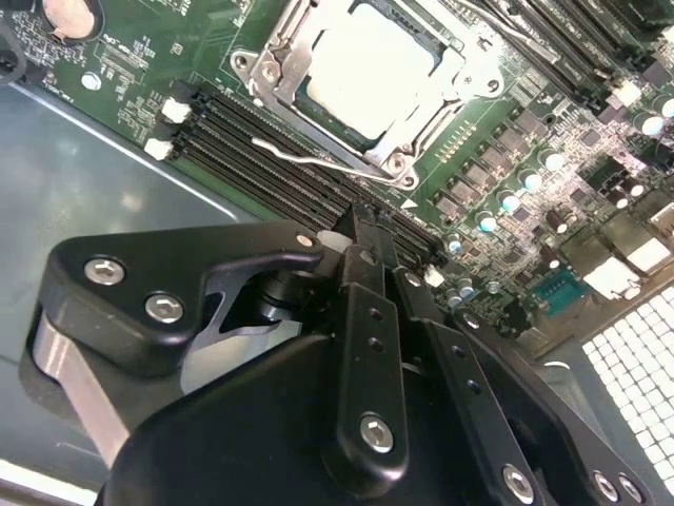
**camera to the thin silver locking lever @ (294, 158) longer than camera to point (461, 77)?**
yep

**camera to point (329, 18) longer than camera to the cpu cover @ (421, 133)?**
nope

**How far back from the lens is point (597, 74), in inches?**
6.7 inches

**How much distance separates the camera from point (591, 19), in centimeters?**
16.2 centimeters

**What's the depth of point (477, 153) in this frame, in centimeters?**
19.5 centimeters

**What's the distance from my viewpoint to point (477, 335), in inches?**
4.4 inches

